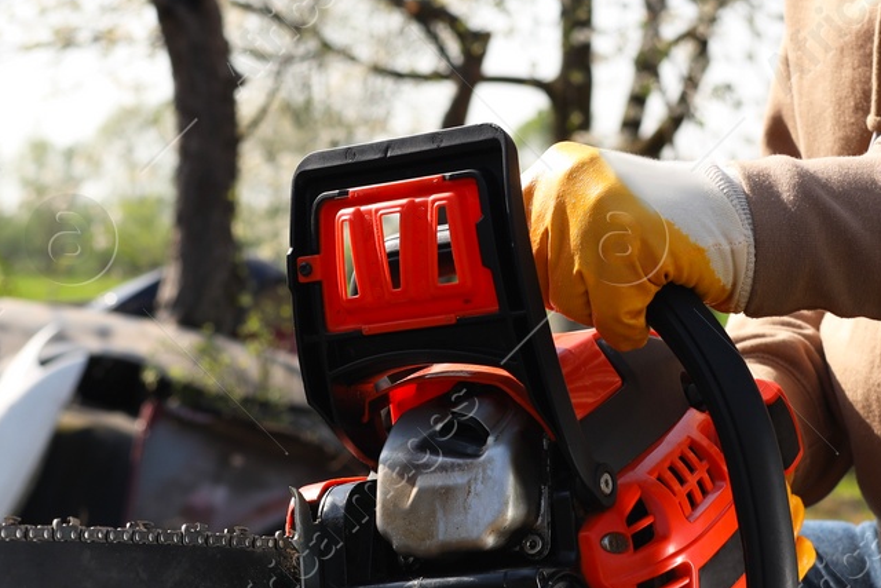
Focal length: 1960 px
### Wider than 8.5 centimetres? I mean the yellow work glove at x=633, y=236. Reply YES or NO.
YES.

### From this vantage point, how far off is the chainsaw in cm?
142 centimetres.

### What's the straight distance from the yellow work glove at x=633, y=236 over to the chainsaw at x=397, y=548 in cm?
29 centimetres.

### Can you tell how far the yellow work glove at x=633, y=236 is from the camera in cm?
129 centimetres.

